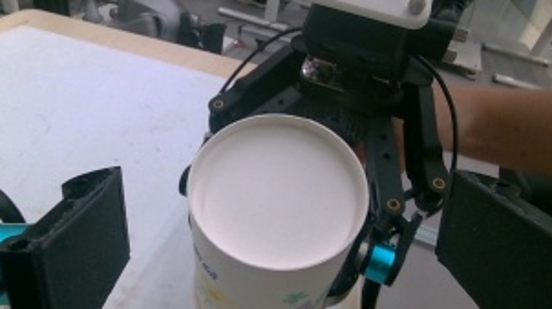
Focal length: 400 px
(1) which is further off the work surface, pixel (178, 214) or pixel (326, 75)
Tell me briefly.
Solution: The one that's higher is pixel (326, 75).
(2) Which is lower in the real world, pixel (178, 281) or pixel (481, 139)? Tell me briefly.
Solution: The one that's lower is pixel (178, 281).
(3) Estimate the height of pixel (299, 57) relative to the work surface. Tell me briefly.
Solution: Relative to the work surface, the height of pixel (299, 57) is 6.4 inches.
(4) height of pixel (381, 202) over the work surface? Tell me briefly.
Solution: Relative to the work surface, the height of pixel (381, 202) is 5.2 inches.
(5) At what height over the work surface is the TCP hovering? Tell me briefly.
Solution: The tool tip's height over the work surface is 6.3 inches.
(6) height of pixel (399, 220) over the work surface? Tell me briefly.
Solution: Relative to the work surface, the height of pixel (399, 220) is 5.1 inches.
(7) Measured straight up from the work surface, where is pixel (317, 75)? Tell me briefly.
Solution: Measured up from the work surface, pixel (317, 75) is at 6.4 inches.
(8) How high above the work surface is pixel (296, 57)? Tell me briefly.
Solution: Measured up from the work surface, pixel (296, 57) is at 6.4 inches.
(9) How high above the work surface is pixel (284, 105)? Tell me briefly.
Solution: Relative to the work surface, the height of pixel (284, 105) is 5.8 inches.
